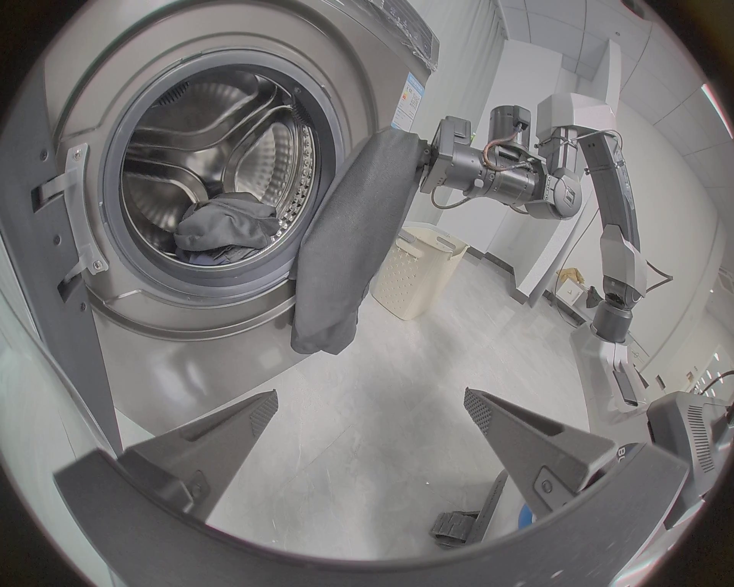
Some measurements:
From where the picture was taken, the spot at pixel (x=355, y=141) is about 10.3 inches away.
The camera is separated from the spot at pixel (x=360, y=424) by 17.6 inches.
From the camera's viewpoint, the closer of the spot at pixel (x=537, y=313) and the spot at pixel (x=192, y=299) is the spot at pixel (x=192, y=299).
